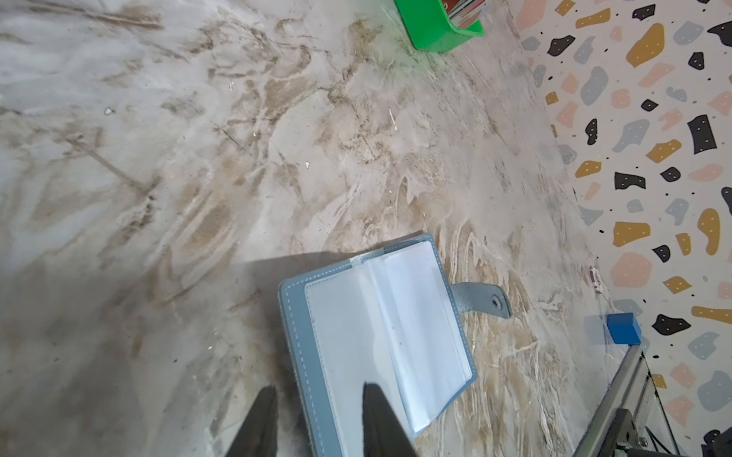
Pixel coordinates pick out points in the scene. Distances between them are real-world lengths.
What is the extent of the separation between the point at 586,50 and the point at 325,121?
670 millimetres

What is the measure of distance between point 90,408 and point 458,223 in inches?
10.99

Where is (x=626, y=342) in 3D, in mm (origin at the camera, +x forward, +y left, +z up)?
(554, -367, -151)

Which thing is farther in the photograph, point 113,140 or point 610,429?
point 610,429

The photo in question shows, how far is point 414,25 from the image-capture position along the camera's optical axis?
0.335 m

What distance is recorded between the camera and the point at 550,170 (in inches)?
22.48

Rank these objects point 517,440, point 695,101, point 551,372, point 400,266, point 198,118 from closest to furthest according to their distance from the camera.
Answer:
point 198,118
point 400,266
point 517,440
point 551,372
point 695,101

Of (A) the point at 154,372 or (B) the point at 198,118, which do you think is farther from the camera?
(B) the point at 198,118

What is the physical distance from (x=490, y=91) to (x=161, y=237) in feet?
1.485

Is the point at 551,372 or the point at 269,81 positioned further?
the point at 551,372

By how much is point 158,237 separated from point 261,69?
11.2cm

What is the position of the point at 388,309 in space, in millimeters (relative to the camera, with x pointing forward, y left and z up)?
(206, -11, -44)

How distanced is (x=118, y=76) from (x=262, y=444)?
0.147 meters

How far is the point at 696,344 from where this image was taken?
0.626m

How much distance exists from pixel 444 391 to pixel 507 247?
194mm

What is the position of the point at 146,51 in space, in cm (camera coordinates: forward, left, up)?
(14.2, 10.2, 7.7)

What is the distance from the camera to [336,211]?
0.208 metres

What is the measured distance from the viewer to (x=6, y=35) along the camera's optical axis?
0.105m

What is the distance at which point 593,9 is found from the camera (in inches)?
26.20

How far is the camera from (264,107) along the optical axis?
186 mm

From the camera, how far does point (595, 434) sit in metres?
0.417

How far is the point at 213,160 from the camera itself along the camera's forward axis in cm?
15.5

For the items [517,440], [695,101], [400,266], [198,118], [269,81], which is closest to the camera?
[198,118]
